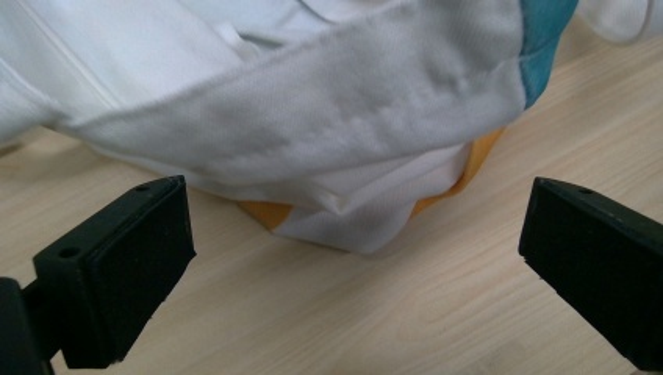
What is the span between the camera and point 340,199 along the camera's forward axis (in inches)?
5.51

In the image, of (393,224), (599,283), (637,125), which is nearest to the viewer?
(599,283)

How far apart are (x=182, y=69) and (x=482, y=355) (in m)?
0.182

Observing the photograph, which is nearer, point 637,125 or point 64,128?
point 64,128

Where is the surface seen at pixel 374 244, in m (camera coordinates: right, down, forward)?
(0.021, 0.028, 0.165)

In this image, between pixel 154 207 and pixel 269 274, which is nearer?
pixel 154 207

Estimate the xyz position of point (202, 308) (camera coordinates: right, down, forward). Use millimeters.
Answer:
(-63, 59, 164)

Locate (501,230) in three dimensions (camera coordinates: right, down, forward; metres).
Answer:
(0.089, 0.023, 0.178)

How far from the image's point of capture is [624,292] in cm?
6.6

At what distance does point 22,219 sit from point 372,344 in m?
0.185

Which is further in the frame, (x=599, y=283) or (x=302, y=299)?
(x=302, y=299)

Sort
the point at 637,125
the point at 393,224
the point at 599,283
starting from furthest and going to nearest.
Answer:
the point at 637,125 > the point at 393,224 > the point at 599,283

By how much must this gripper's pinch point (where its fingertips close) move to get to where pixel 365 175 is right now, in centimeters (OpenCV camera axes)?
(0.3, -0.7, 1.8)

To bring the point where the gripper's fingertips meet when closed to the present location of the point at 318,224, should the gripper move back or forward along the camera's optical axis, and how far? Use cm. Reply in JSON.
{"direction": "forward", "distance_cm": 4.8}

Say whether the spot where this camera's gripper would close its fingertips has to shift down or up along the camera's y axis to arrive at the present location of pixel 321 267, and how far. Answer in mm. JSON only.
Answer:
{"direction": "down", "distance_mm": 38}

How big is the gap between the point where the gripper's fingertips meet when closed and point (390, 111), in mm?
31

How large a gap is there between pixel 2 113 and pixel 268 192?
0.082m

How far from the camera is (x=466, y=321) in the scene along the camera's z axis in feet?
0.550

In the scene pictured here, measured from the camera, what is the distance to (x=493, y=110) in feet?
0.301

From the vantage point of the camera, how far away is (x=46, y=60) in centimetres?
12.3

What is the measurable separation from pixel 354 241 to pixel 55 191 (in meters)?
0.155

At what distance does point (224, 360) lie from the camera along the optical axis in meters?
0.159

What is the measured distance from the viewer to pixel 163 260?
0.256 ft

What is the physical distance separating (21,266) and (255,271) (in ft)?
0.374

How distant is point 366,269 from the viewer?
17.1 centimetres

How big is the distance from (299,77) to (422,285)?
0.126 metres

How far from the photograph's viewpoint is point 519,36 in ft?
0.252
